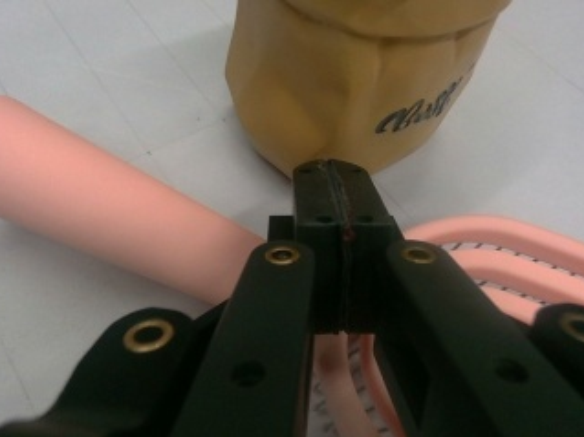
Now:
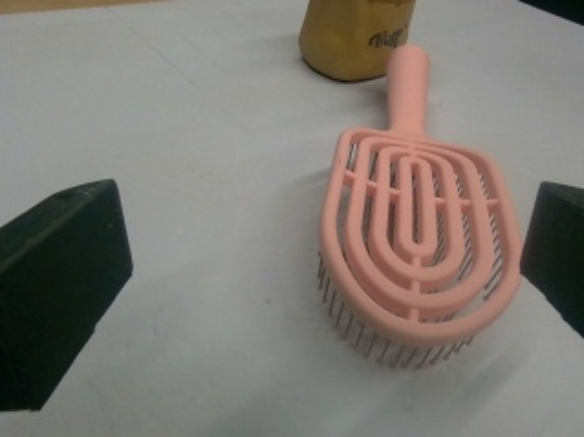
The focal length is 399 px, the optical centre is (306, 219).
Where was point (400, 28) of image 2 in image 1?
[455, 81]
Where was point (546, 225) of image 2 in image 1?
on the gripper
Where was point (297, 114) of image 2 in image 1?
hidden
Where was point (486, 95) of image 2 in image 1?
out of view
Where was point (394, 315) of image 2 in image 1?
out of view
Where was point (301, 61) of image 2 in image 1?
[236, 116]
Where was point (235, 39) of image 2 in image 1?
[104, 52]
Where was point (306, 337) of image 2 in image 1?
out of view
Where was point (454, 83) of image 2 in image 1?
[552, 157]
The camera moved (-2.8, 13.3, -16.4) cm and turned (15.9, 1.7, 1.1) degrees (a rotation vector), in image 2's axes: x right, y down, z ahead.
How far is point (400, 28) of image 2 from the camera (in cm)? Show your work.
Same point in image 1: (455, 81)
Lens distortion: small
With the camera's turn undone = (455, 81) rotated by (-15.9, -1.7, -1.1) degrees = (433, 195)
Disparity in y = 195 - 28 = 167 px
Pixels from centre = 195 - 219 = -24 px
Depth = (focal length * move down - pixels from centre * move ahead) / disparity = (399 * 13.3 - (-24) * (-16.4)) / 167 = (5306.7 - 393.6) / 167 = 4913.1 / 167 = 29.4 cm
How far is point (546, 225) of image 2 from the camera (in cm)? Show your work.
Same point in image 1: it moves with the camera, so can't triangulate
Depth by eye ≈ 8.2 cm
